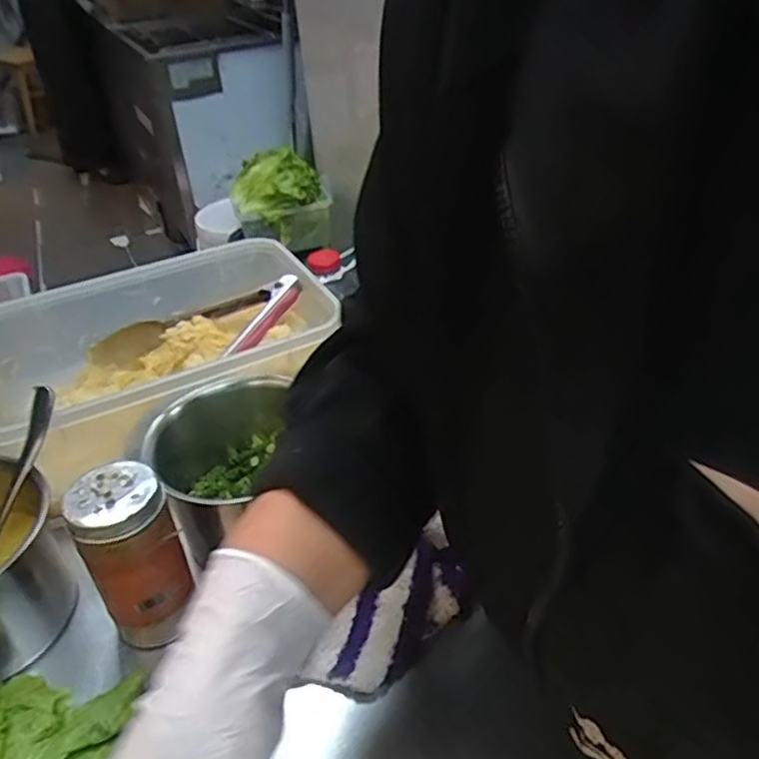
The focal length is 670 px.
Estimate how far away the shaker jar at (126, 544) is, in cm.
43.7
